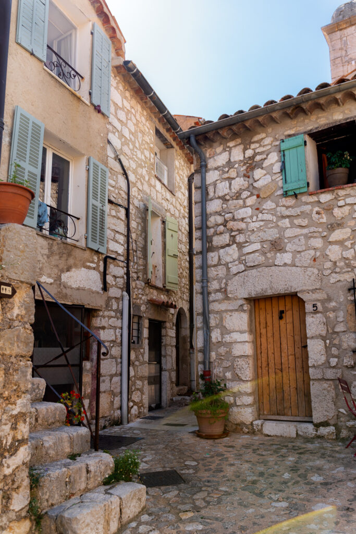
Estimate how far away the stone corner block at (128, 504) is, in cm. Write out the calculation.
Edge pixels: (117, 484), (130, 520)
Real size ≈ 28.6 cm
Size in the image = sqrt((130 - 117)^2 + (520 - 484)^2) = 38 px
Focal length ≈ 430 px
Depth = focal length * real size / size in the image = 430 * 28.6 / 38 = 323.6 cm
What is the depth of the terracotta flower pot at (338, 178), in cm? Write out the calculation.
Edge pixels: (326, 177), (348, 177)
Real size ≈ 30.4 cm
Size in the image = 348 - 326 = 22 px
Depth = focal length * real size / size in the image = 430 * 30.4 / 22 = 594.2 cm
